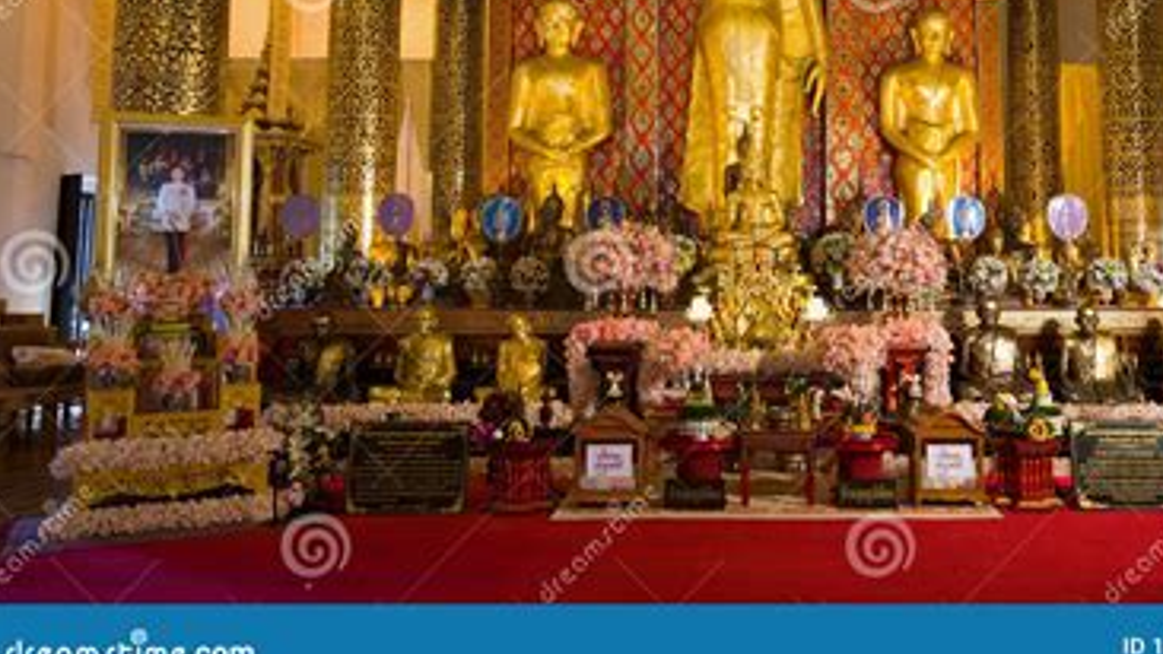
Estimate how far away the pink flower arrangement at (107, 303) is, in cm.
552.0
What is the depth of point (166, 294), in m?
5.660
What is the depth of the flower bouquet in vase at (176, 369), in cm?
564.8
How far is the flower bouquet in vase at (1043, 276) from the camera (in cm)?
857.0
